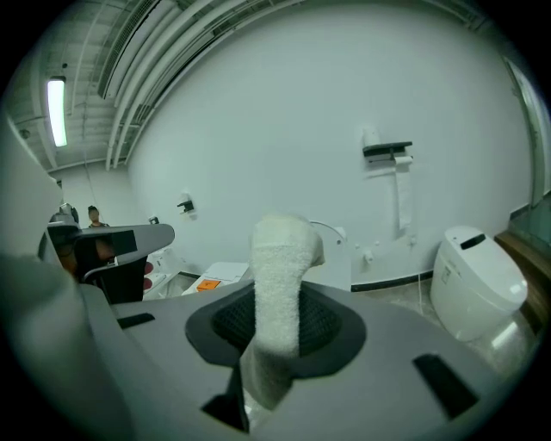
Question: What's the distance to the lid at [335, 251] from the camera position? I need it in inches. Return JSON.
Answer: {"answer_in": 21.3}

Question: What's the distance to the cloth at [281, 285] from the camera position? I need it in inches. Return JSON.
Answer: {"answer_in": 3.1}

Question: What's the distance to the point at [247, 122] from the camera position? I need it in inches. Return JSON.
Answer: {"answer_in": 32.1}

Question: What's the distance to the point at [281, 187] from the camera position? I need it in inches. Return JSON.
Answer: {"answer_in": 34.9}

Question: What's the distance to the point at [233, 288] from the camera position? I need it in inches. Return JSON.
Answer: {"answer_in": 3.2}

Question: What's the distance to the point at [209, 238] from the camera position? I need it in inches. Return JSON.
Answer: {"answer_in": 52.1}

